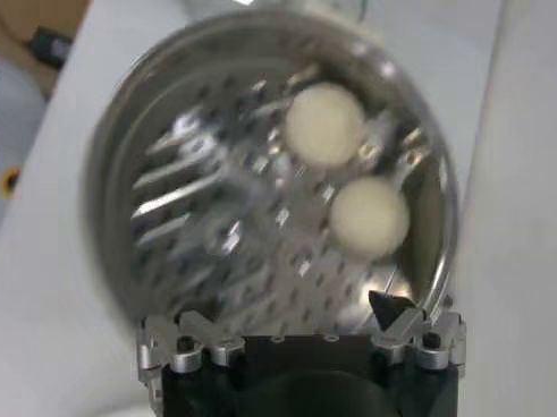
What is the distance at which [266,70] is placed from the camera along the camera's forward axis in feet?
1.198

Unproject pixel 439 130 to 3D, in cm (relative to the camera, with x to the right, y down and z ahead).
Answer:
(14.1, -6.8, 32.6)

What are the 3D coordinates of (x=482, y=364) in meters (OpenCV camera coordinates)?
(0.311, 0.237, 0.559)

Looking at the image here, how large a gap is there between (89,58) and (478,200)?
0.588 m

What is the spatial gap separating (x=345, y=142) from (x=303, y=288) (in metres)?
0.140

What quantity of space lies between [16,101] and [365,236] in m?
0.952

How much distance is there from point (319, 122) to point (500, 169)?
41.3 cm

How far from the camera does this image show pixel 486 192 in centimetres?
57.8

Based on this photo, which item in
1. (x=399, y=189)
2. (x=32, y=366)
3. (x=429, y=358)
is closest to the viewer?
(x=429, y=358)

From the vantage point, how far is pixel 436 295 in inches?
12.29

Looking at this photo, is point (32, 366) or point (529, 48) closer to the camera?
point (32, 366)

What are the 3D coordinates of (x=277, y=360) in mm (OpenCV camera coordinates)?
(0, 62, 151)

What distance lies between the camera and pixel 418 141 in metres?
0.340

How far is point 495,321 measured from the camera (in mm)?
573

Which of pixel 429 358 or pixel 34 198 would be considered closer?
pixel 429 358

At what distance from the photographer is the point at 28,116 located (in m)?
0.901

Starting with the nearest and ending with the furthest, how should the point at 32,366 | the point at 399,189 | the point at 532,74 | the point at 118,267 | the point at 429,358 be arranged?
the point at 429,358 → the point at 118,267 → the point at 399,189 → the point at 32,366 → the point at 532,74

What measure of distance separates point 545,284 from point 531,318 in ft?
0.203

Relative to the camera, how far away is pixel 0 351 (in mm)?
407

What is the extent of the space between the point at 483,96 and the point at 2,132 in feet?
3.354

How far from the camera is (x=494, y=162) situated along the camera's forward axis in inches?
23.27

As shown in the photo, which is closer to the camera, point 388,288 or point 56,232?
point 388,288

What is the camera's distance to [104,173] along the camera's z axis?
283 mm
